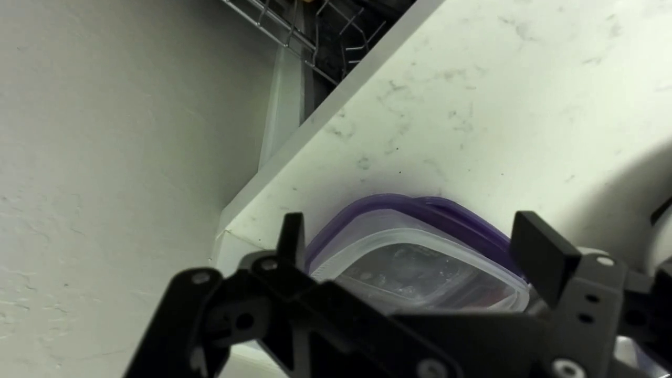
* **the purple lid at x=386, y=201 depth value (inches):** 13
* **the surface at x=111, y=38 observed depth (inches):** 18
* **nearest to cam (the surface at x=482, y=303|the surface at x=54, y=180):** surface at x=54, y=180
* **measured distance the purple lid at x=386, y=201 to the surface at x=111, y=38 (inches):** 16
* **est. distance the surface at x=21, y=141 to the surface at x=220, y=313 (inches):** 12
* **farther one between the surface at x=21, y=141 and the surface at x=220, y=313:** surface at x=21, y=141
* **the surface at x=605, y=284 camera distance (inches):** 4
